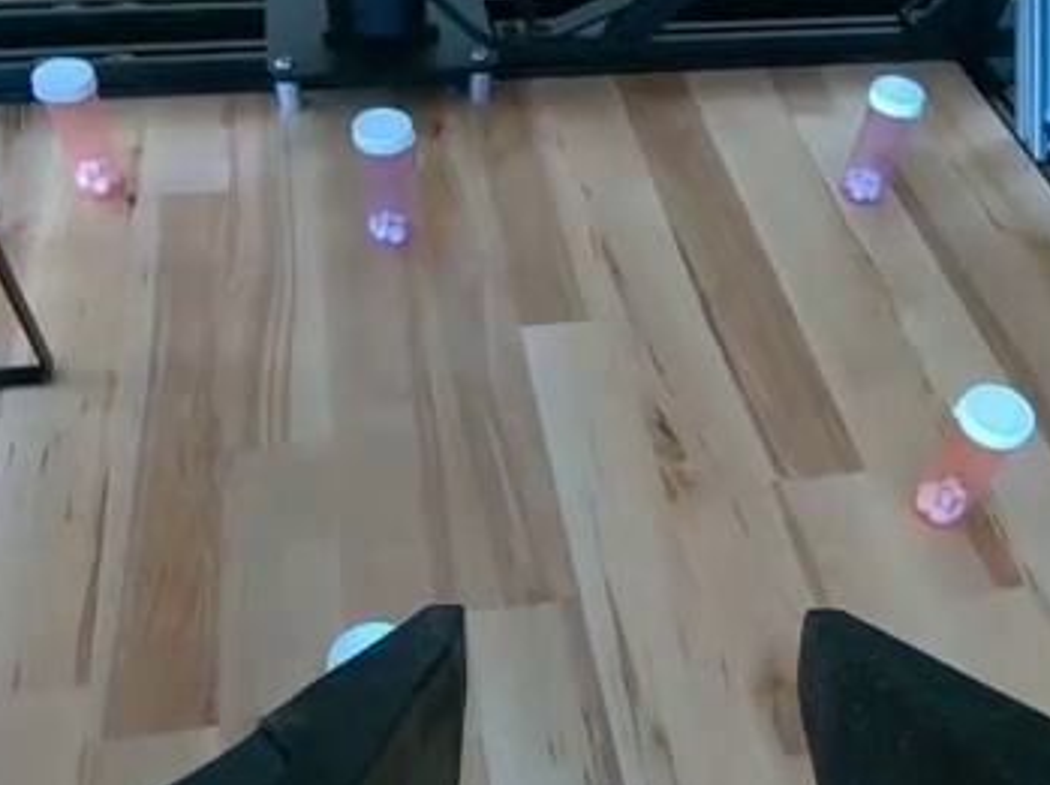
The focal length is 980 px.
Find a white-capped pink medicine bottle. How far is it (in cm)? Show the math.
Pixel: (895, 112)
Edges: (862, 201), (904, 76)
Apparent size = √((904 - 862)² + (201 - 76)²) = 132 px
Physical size ≈ 6.5 cm
Distance from the camera = focal length · physical size / apparent size = 980 · 6.5 / 132 = 48.3 cm
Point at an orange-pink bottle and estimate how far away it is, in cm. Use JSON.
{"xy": [64, 73], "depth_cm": 44.6}
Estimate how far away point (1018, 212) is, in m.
0.531
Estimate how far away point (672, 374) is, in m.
0.442
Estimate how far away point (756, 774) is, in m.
0.334
